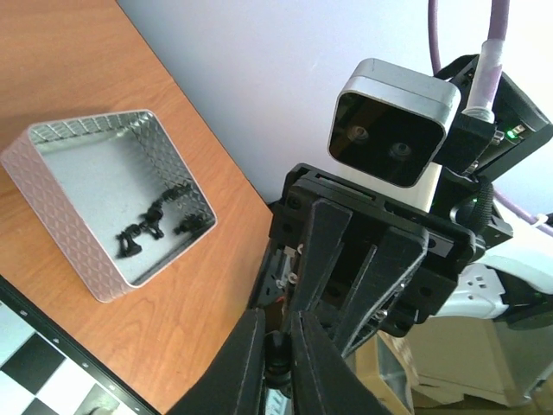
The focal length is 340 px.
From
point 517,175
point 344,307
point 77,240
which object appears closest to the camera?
point 344,307

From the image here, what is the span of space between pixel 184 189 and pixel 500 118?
36.3 centimetres

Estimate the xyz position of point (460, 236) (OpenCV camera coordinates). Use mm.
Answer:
(93, 14, 168)

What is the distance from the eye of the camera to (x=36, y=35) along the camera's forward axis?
0.386 metres

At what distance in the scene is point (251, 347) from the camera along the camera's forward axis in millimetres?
71

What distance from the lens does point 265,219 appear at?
0.673 metres

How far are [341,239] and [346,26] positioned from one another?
518 mm

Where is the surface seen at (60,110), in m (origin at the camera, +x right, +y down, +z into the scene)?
(-0.238, -0.109, 0.373)

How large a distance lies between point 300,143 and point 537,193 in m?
0.438

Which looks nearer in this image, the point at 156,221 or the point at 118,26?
the point at 156,221

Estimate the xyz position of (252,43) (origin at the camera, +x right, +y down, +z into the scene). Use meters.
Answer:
(-0.037, -0.291, 0.594)

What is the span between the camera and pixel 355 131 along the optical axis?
0.458 feet

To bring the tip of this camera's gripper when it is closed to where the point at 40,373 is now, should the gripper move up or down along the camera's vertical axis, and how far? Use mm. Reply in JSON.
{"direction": "down", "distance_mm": 89}

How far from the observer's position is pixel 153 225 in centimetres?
40.5

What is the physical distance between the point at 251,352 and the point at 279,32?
607 millimetres

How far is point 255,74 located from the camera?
623 mm

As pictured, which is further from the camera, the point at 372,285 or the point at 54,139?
the point at 54,139

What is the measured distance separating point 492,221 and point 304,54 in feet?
1.446

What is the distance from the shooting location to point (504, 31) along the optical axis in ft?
0.483

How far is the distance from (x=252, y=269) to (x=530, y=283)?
374 millimetres

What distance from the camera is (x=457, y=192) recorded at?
233 mm

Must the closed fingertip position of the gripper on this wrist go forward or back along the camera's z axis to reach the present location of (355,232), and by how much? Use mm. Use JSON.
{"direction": "forward", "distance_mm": 69}

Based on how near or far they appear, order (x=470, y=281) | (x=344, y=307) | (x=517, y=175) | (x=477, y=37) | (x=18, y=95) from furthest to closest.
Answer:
(x=517, y=175), (x=477, y=37), (x=470, y=281), (x=18, y=95), (x=344, y=307)

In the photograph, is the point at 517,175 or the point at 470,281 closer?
the point at 470,281

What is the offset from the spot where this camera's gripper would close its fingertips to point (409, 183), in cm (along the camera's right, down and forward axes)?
(5.9, -4.6, 5.5)

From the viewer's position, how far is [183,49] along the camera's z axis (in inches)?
24.41

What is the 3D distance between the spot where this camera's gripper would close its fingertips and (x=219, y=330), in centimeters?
38.2
